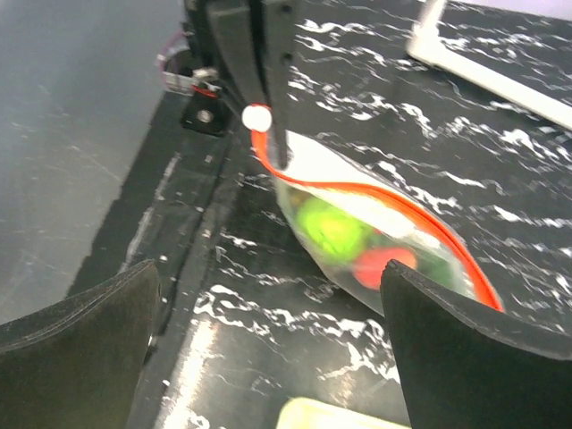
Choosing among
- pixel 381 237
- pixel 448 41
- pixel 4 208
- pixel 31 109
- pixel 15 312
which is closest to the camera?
pixel 381 237

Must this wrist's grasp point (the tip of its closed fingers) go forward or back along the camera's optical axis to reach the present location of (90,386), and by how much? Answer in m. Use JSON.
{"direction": "back", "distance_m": 0.057}

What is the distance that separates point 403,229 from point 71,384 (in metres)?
0.229

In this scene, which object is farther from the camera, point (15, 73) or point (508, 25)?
point (508, 25)

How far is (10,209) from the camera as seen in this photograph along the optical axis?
50.0 centimetres

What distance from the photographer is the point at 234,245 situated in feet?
1.586

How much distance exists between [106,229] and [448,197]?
0.445m

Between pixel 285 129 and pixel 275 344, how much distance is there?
26.1 centimetres

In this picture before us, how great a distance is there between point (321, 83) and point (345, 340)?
0.372 meters

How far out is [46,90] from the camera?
582mm

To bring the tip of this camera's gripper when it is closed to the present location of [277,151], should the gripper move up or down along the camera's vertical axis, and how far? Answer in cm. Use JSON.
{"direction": "up", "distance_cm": 6.6}

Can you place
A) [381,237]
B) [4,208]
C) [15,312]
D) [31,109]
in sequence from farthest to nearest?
[31,109], [4,208], [15,312], [381,237]

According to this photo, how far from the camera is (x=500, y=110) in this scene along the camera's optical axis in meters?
0.570

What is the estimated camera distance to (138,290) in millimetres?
124

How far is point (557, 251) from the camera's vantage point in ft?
1.587

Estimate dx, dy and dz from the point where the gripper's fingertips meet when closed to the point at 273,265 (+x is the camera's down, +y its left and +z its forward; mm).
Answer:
(42, 10, 324)

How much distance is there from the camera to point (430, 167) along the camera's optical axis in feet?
1.742

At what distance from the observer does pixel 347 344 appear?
0.437 m

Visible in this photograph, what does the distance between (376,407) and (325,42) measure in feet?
1.728

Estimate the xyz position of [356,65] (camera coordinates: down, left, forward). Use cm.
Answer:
(-23.0, -10.8, 60.3)

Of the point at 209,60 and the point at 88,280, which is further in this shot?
the point at 88,280

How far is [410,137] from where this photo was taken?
0.551m

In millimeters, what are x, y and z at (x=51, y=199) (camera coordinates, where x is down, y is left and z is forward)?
(-20, 314, 506)

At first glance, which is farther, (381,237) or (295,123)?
(295,123)

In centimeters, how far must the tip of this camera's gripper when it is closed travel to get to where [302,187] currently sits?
14.8

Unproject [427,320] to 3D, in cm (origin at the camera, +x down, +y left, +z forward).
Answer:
(2.9, -3.8, 10.5)

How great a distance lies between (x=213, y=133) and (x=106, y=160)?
152 millimetres
